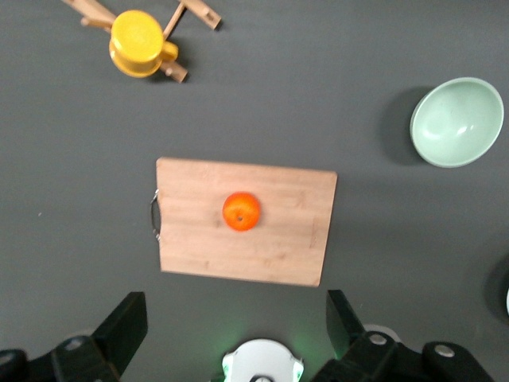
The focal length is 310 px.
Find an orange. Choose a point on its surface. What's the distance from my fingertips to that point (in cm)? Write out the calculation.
Where the fingertips would meet: pixel (237, 310), depth ≈ 16.4 cm
Orange: pixel (241, 207), depth ≈ 53.1 cm
Forward = object depth - fingertip depth = 53.1 - 16.4 = 36.7 cm
Right of the fingertips ≈ -1.6 cm
Down from the fingertips ≈ -4.0 cm
Distance = √(forward² + right² + down²) = √(36.7² + (-1.6)² + (-4.0)²) = 37.0 cm
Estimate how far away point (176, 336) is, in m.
0.71
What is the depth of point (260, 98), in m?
0.54
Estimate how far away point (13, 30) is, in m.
0.52
